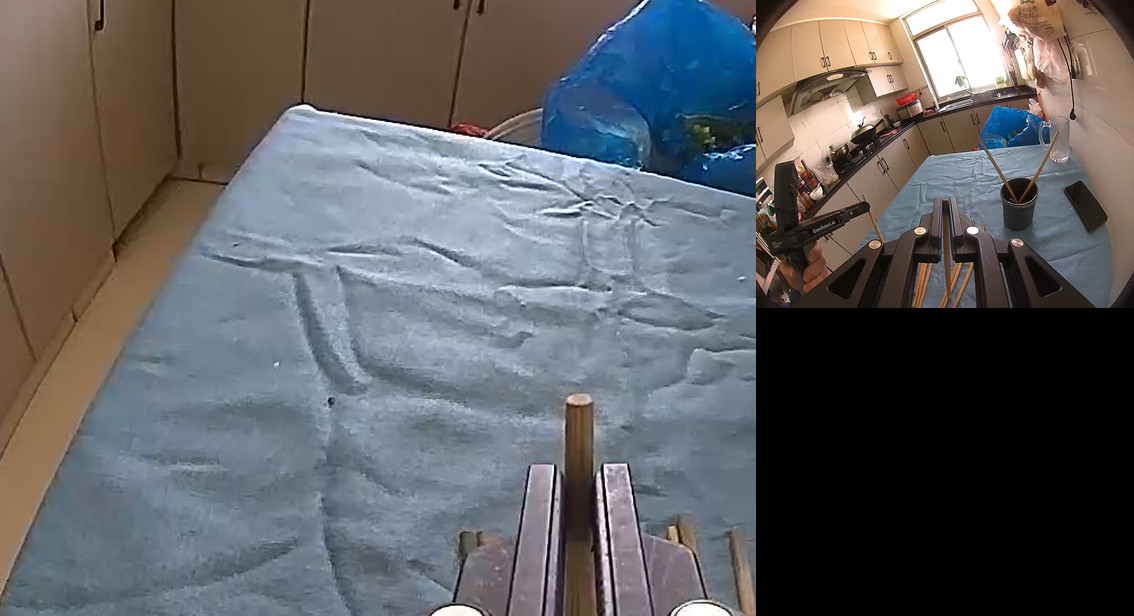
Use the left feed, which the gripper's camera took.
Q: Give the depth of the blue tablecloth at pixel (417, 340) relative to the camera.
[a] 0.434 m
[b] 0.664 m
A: a
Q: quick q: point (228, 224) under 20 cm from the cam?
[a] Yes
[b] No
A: b
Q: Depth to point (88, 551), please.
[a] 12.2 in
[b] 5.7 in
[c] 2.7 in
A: a
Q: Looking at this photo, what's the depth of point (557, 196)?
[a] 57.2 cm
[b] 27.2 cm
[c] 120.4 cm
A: a
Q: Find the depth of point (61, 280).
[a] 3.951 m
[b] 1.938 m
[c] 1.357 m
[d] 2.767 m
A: c
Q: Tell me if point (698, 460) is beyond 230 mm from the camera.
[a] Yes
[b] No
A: a
